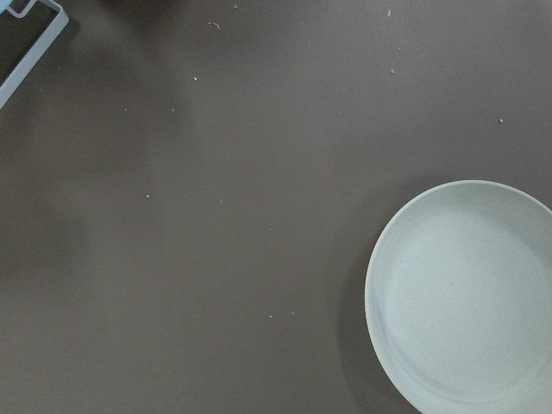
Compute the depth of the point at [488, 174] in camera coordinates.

36.7 cm

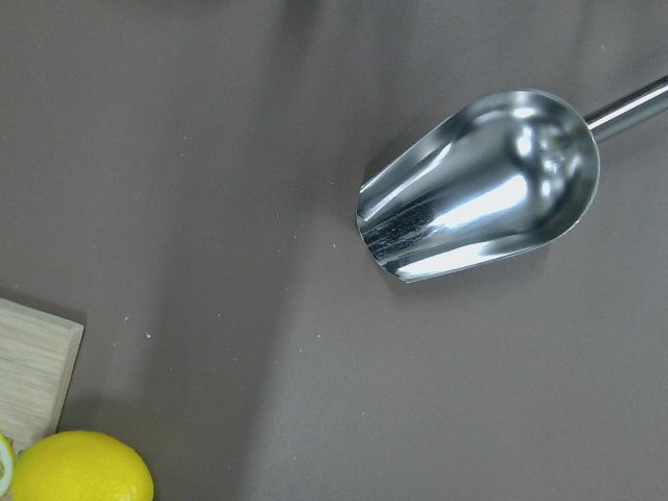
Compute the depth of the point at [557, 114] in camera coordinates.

28.2 cm

